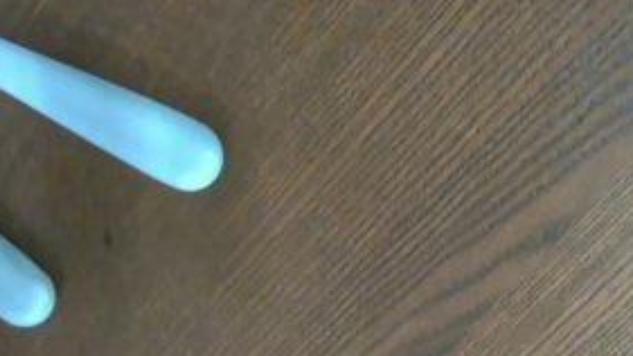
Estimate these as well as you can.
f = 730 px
point (433, 350) distance from viewpoint (inches)	9
point (433, 7) z distance from camera (inches)	9
camera-to-point (541, 32) distance (inches)	8
point (145, 136) depth estimate (inches)	9
spatial distance point (145, 136) to point (433, 7) (inches)	4
